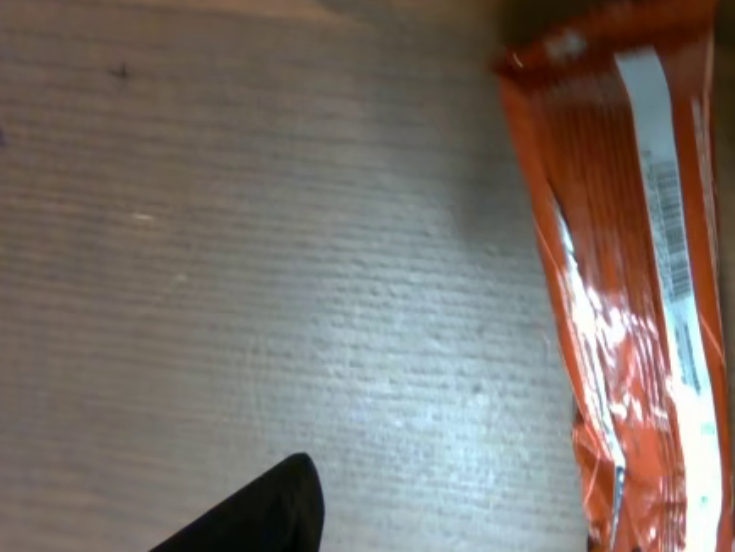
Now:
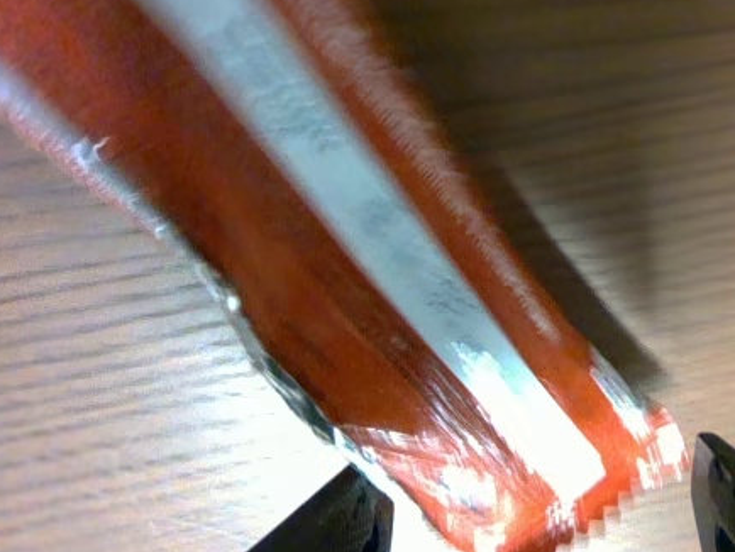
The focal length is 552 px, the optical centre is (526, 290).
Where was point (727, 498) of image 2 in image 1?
on the gripper
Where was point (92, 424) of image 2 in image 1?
[246, 312]
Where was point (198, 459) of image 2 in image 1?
[296, 358]
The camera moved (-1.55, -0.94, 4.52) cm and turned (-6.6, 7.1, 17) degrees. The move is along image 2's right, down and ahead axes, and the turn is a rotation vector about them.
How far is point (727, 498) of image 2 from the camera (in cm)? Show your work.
In image 1: it moves with the camera, so can't triangulate
Depth ≈ 7.8 cm
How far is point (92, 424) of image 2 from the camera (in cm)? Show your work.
In image 1: (246, 312)
Lens distortion: small
With the camera's turn undone = (246, 312) rotated by (6.6, -7.1, -17) degrees = (168, 345)
Shift in y = 345 - 424 = -79 px
Pixels from centre = 345 - 290 = 55 px
Depth = (focal length × move down - pixels from centre × move ahead) / shift = (552 × (-0.94) - 55 × 4.52) / (-79) = (-518.88 - 248.6) / (-79) = -767.48 / (-79) = 9.7 cm
